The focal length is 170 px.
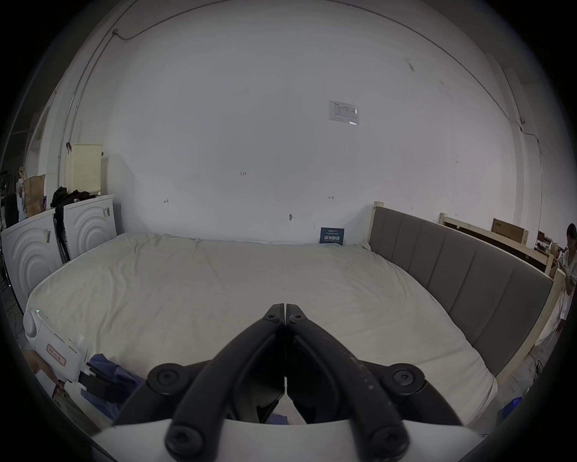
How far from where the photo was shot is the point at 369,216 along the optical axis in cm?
119.0

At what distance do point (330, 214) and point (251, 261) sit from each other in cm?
65.1

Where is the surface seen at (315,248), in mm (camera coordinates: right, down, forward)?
(173, 110, 1072)

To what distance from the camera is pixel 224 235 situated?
1.188 m

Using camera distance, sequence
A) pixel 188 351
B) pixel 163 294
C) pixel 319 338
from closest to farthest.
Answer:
pixel 319 338 < pixel 188 351 < pixel 163 294

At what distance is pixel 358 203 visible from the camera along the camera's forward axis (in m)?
1.164

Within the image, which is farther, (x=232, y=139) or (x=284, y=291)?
(x=232, y=139)

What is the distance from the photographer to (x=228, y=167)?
1070mm

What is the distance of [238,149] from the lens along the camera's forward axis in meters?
1.040

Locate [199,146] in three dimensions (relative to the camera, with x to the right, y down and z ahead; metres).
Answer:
(-0.637, -0.607, 1.018)

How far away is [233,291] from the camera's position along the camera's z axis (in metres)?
0.581

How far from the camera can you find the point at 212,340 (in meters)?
0.361

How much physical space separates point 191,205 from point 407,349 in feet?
4.651

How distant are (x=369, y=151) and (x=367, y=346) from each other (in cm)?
120.0

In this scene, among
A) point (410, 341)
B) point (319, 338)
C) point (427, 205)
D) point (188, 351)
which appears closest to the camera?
point (319, 338)

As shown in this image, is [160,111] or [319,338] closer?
[319,338]

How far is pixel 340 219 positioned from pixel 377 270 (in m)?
0.518

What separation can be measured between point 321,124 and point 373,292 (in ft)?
3.495

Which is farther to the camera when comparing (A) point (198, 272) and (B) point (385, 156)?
(B) point (385, 156)

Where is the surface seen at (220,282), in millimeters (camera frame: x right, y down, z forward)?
(-272, 203, 626)

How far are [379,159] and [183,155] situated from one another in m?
1.447

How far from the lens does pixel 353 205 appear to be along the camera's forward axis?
116.6 cm

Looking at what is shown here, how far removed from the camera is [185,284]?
57.4cm
